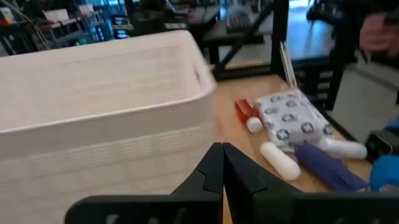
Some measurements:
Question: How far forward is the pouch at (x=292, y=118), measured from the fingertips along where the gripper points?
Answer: 28.0 centimeters more.

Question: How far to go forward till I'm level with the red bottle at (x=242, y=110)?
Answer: Approximately 36.3 centimeters.

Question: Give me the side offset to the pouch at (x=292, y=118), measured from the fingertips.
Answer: 17.1 centimeters right.

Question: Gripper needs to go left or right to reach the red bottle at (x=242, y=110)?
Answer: From what I can see, right.

